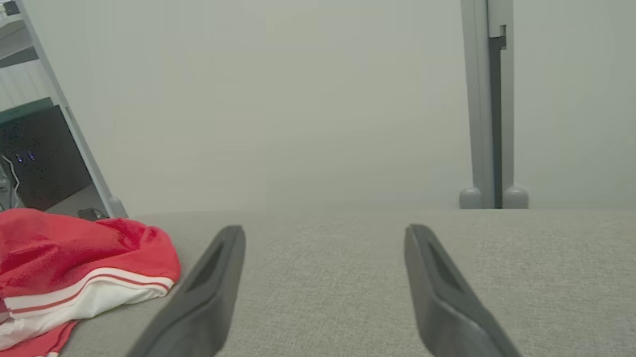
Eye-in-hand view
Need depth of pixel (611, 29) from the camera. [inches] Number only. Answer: 20.6
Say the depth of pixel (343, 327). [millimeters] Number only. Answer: 260
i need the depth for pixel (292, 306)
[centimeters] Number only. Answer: 29.3
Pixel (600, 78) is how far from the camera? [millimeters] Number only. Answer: 550
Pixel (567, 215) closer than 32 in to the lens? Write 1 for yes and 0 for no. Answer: 1
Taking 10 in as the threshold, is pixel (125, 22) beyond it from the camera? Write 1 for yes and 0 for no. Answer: 1
